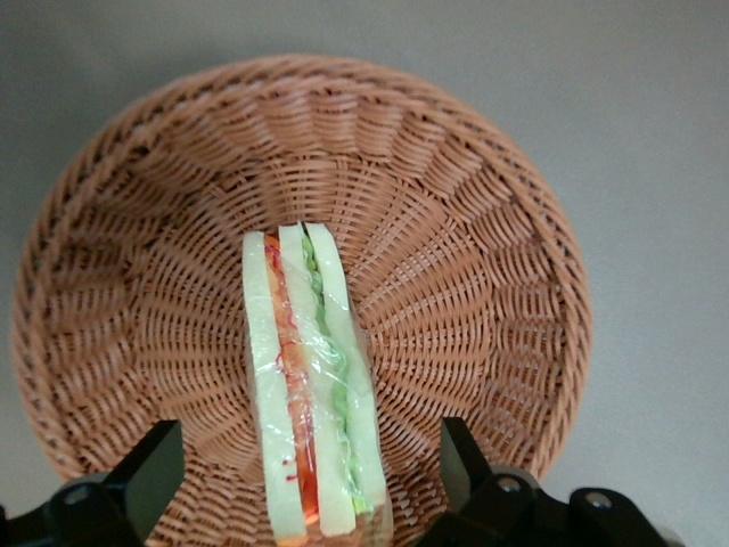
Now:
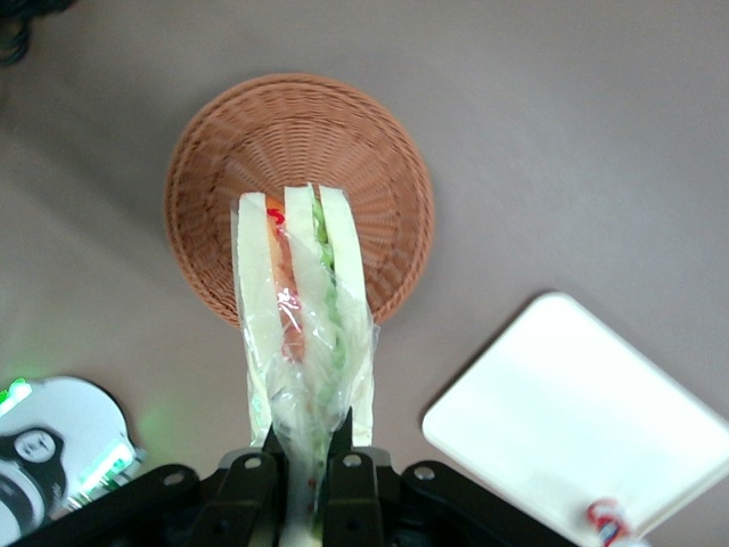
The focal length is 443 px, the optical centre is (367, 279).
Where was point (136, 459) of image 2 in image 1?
out of view
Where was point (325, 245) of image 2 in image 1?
moved
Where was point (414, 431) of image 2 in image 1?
out of view
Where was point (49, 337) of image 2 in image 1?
out of view
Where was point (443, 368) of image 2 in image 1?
out of view
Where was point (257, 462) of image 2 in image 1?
on the gripper
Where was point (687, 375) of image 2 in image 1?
out of view
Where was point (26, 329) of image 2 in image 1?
out of view
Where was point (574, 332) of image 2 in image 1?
out of view
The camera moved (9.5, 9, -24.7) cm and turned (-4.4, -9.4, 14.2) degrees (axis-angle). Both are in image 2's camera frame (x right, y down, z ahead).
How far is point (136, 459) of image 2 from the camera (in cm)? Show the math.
Same point in image 1: out of view, so can't triangulate
Estimated depth ≈ 64.6 cm
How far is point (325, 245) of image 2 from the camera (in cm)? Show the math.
Same point in image 1: it moved, so can't triangulate
Estimated depth ≈ 16.7 cm
